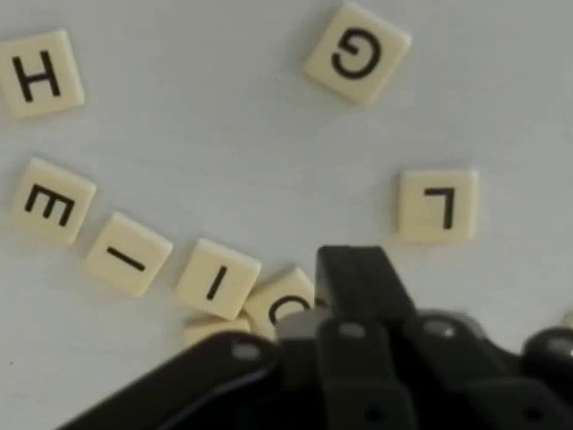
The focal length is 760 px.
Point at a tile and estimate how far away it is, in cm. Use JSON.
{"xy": [360, 50], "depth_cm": 17.7}
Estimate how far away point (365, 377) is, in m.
0.110
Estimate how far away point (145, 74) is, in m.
0.185
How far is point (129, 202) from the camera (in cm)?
19.8
